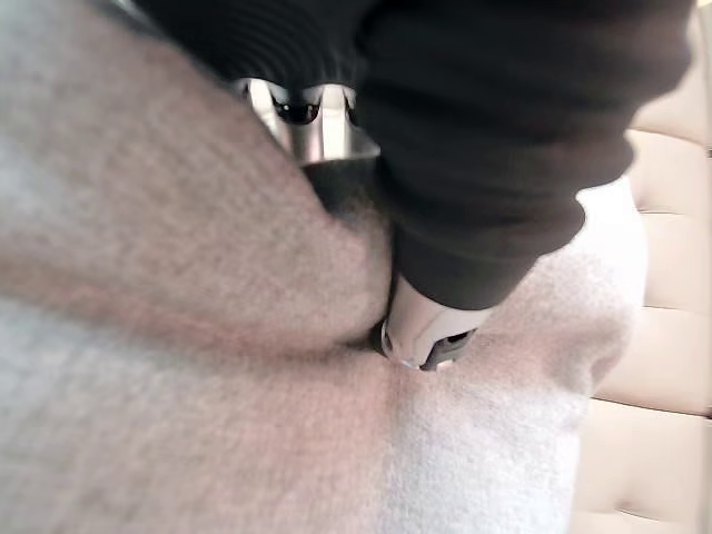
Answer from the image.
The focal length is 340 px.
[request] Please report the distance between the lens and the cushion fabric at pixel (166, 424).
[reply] roughly 0.064 metres
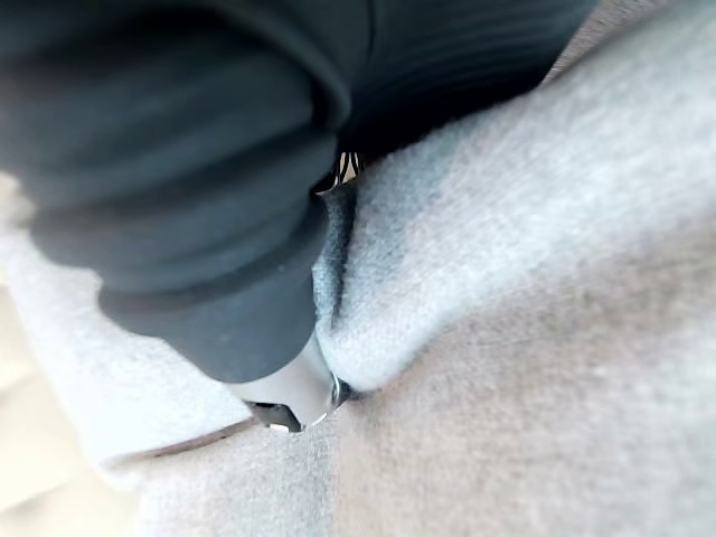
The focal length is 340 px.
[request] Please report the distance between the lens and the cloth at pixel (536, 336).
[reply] roughly 0.064 metres
